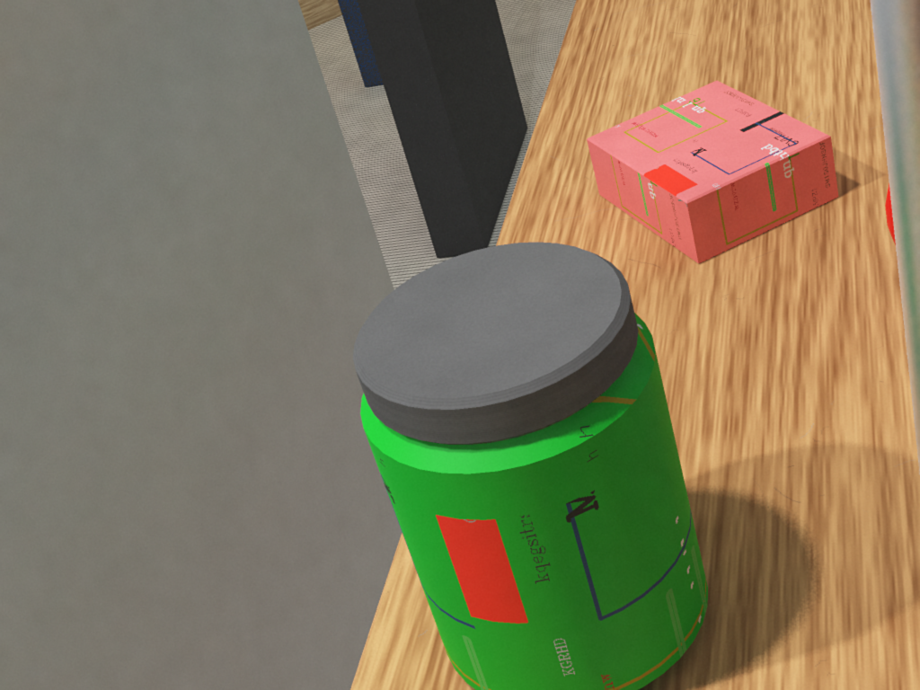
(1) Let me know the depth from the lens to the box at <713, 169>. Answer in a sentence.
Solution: I'd estimate 0.591m.
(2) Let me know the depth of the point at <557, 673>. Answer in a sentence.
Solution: I'd estimate 0.397m.
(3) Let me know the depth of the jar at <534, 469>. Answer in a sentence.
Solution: I'd estimate 0.358m.
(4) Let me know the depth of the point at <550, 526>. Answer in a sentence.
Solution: I'd estimate 0.368m.
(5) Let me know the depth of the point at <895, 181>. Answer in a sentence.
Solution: I'd estimate 0.347m.
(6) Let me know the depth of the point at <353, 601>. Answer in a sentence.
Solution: I'd estimate 1.214m.
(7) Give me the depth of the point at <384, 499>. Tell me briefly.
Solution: 1.307m, roughly.
